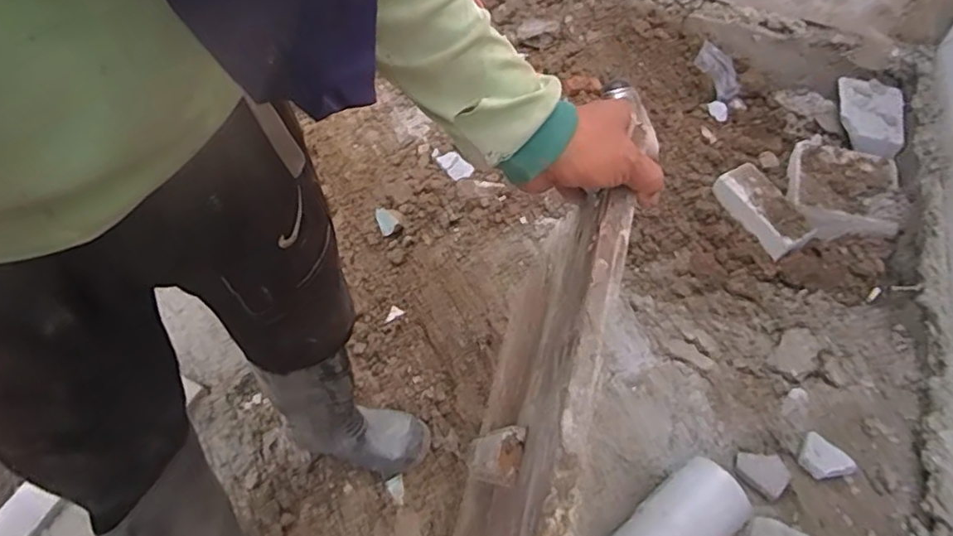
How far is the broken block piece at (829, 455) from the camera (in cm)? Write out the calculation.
Endpoints: (805, 435), (856, 471)
Actual size ≈ 8.9 cm
Size in pixels = √((856 - 805)² + (471 - 435)²) = 62 px
Focal length ≈ 610 px
Depth = focal length · actual size / size in pixels = 610 · 8.9 / 62 = 87.6 cm
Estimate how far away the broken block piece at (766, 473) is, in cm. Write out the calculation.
Endpoints: (736, 472), (790, 472)
Actual size ≈ 7.8 cm
Size in pixels = 790 - 736 = 54 px
Depth = focal length · actual size / size in pixels = 610 · 7.8 / 54 = 88.1 cm
